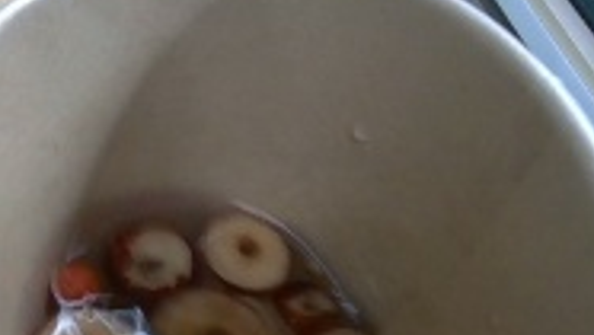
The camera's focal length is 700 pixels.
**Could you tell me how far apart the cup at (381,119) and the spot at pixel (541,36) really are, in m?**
1.300 m

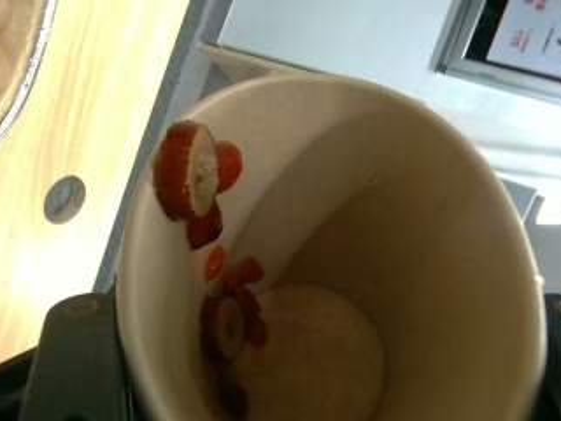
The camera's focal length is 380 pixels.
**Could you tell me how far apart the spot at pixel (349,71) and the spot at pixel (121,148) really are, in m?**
1.185 m

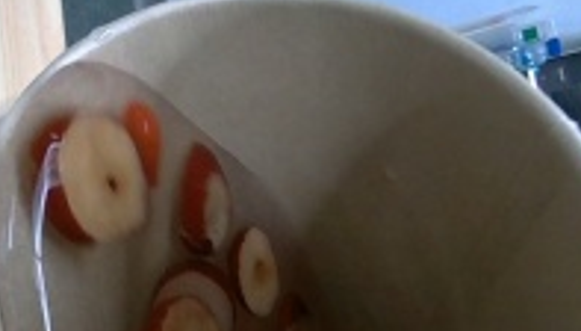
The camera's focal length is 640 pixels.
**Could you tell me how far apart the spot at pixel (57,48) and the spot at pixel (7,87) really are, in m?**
0.071 m

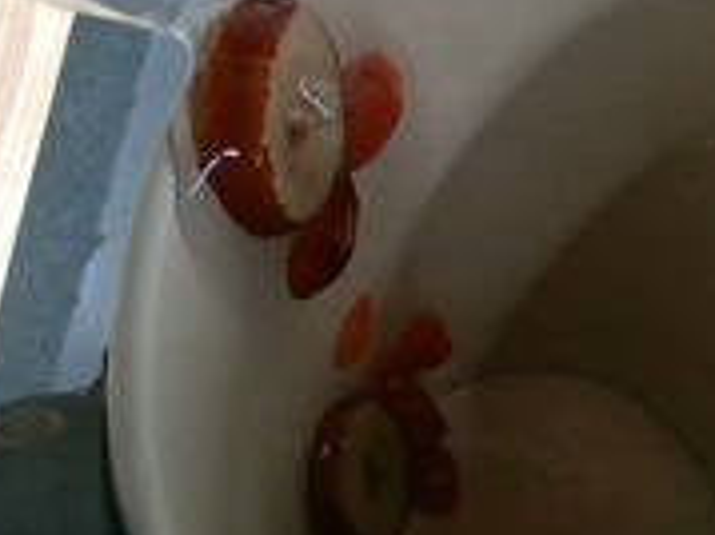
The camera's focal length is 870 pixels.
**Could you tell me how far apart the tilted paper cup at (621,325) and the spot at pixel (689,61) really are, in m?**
0.060 m

